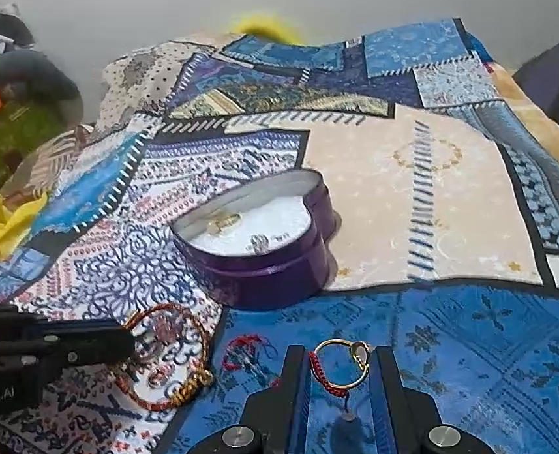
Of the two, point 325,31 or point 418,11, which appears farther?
point 325,31

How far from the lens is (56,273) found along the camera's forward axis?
27.8cm

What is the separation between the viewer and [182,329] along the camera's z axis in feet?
0.710

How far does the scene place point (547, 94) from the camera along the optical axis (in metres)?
1.081

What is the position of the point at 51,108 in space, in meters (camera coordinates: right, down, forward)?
(-1.097, -0.576, 1.650)

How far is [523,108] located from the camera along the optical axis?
1.599 ft

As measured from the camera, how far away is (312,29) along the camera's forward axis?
4.490 feet

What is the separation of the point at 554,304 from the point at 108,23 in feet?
5.873

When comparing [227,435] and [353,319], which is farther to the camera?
[353,319]

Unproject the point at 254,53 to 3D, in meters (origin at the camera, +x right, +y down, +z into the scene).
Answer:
(-0.061, -0.370, 0.806)

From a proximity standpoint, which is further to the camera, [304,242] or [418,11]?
[418,11]

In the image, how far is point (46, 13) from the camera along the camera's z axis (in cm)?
141.5

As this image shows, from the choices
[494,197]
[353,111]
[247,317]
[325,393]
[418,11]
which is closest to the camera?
[325,393]

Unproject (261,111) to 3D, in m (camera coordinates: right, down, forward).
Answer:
(-0.020, -0.117, 0.398)

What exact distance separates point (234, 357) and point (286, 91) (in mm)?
314

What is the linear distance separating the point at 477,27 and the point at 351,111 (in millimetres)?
1248

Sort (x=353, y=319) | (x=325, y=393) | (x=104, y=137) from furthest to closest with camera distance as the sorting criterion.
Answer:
(x=104, y=137) → (x=353, y=319) → (x=325, y=393)

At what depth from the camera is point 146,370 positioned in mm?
196

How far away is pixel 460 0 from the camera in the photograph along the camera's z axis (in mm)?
1179

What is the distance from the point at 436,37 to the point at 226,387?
72.0 centimetres

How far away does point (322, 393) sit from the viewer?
15.3cm

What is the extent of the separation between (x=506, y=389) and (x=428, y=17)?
1.469 metres

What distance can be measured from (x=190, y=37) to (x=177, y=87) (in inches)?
9.44
